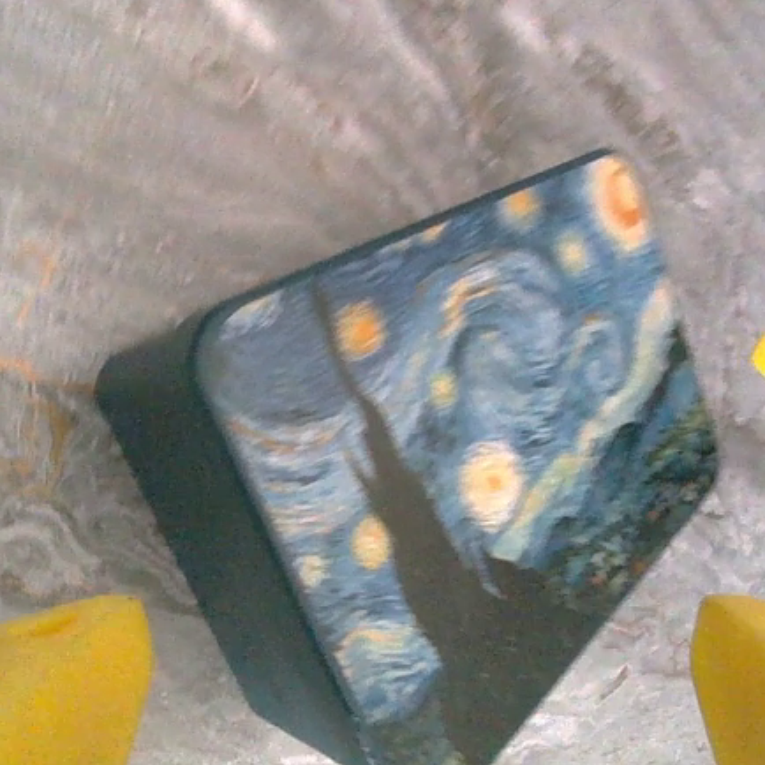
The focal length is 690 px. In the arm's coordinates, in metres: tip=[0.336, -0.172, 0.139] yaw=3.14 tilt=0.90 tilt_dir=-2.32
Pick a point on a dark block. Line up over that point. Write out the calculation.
Dark block: at (415, 457)
Where the gripper would land: (121, 560)
Gap right in the image ≈ 0.043 m
Gap up in the image ≈ 0.027 m
Image right, in the arm's axes = (cos(yaw), sin(yaw)) = (cos(3.14), sin(3.14)) = (-1.000, 0.002)
Image up, in the arm's axes = (-sin(yaw), cos(yaw)) = (-0.002, -1.000)
Move = gap right × image right + gap up × image up = 0.043 × (-1.000, 0.002) + 0.027 × (-0.002, -1.000) = (-0.043, -0.027) m
New position = tip + move = (0.336, -0.172) + (-0.043, -0.027) = (0.293, -0.199) m
Distance to move = √((-0.043)² + (-0.027)²) = 0.051 m
Already lined up (within 0.02 m)? 0.051 ≥ 0.02, so no
